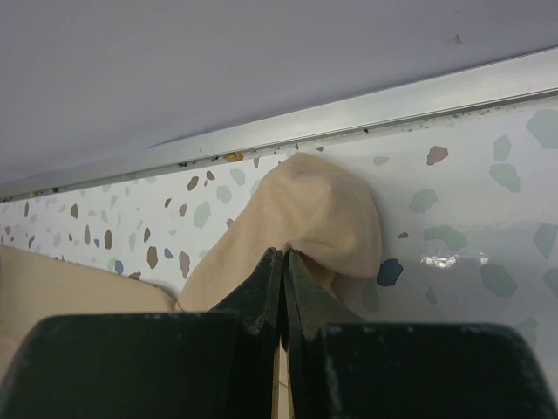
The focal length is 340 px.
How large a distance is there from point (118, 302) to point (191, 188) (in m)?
0.132

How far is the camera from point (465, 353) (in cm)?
3.2

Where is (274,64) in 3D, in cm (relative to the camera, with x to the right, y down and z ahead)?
(-0.6, -8.3, 18.7)

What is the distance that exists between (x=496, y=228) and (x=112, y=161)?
0.360 metres

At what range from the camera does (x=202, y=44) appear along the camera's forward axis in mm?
173

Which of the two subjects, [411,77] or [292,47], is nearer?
[292,47]

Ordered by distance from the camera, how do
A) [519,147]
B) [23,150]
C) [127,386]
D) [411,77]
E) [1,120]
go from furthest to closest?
1. [23,150]
2. [1,120]
3. [411,77]
4. [519,147]
5. [127,386]

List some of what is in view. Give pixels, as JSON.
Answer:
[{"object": "beige shirt", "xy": [323, 214]}]

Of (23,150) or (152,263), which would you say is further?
(23,150)

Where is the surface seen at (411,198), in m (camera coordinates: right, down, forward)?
(0.064, -0.008, 0.175)

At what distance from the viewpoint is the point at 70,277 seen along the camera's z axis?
14.15 inches

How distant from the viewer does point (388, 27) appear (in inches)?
6.09

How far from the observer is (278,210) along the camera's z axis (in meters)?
0.198

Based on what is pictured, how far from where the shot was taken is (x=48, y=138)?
0.324 meters

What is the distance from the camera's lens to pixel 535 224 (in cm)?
14.5

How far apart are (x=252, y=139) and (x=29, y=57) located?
0.142 m

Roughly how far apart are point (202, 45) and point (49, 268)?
34.5 cm

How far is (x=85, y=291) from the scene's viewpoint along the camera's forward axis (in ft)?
1.115
